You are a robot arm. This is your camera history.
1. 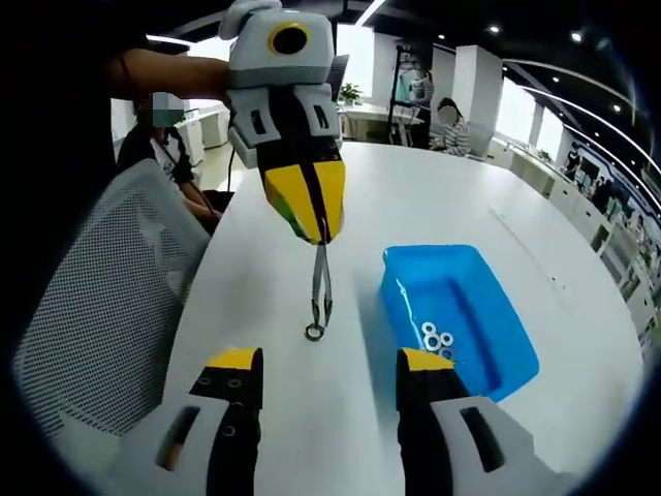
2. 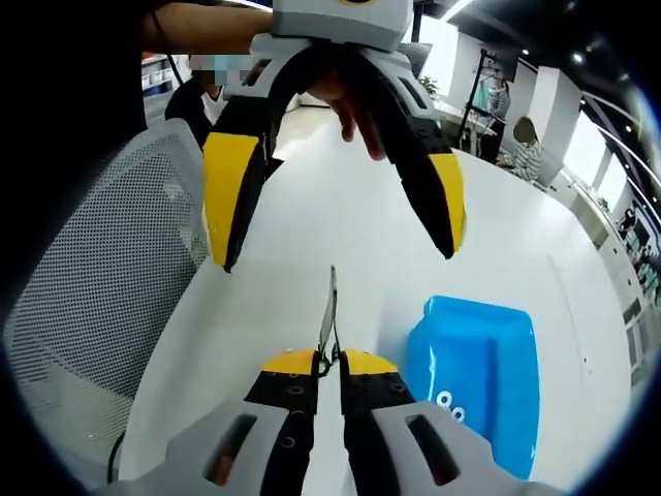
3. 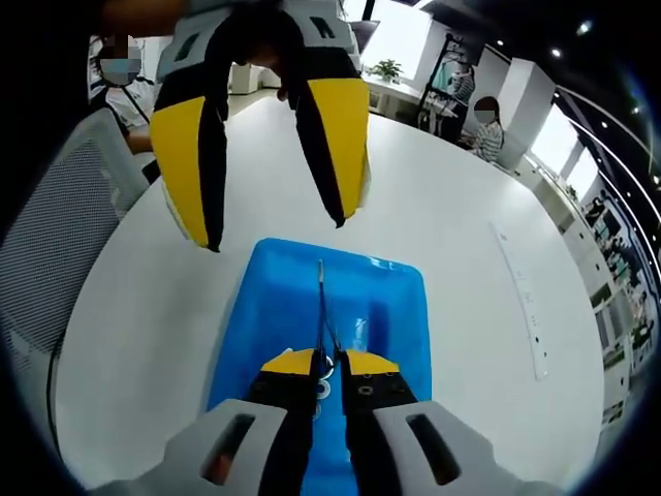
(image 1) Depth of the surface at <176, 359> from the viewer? 15.7 centimetres
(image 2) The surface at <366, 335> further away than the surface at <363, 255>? No
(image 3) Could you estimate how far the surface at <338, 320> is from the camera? 17.4 centimetres
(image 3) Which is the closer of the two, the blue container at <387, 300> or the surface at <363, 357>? The surface at <363, 357>
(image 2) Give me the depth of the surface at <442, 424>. 4.4 centimetres
